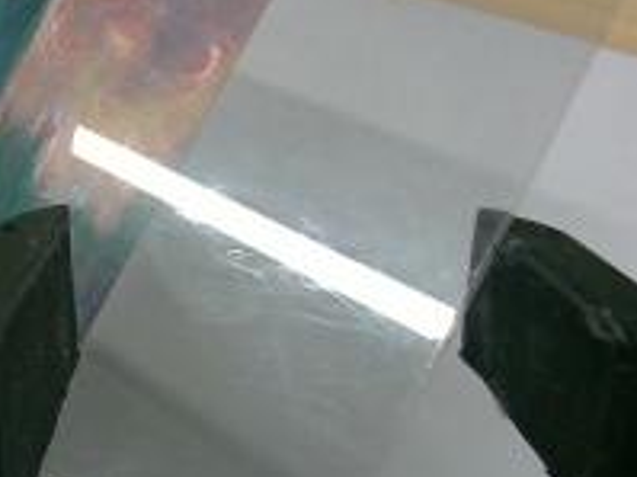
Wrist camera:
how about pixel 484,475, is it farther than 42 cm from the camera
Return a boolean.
False
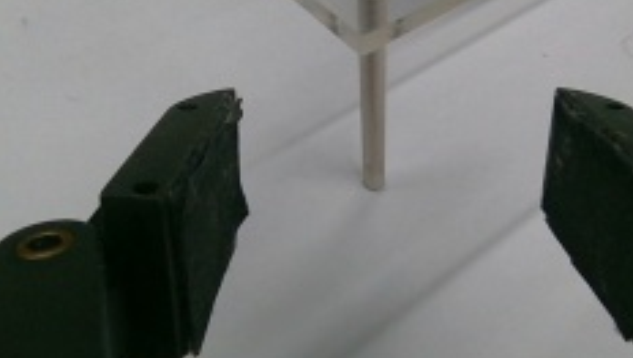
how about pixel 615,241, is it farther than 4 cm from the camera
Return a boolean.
True
